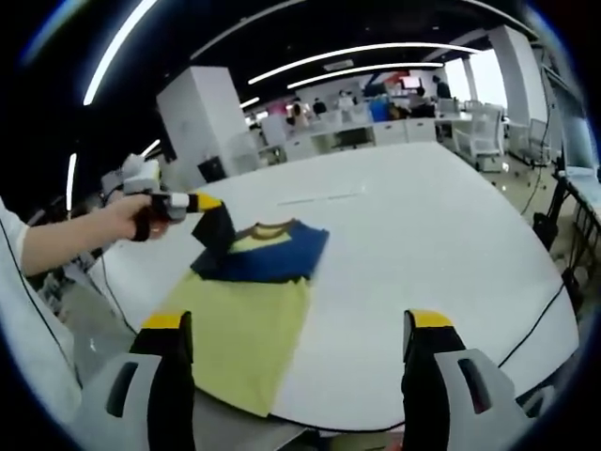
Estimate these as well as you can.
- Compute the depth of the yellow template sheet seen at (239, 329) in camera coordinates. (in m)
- 0.293 m
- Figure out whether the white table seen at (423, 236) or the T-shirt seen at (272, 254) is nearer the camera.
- The white table
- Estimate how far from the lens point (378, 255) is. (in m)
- 0.348 m
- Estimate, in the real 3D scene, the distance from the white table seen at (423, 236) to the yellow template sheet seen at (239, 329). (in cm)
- 38.5 cm
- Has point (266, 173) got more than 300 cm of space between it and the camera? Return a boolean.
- False
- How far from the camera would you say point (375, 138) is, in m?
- 2.101 m
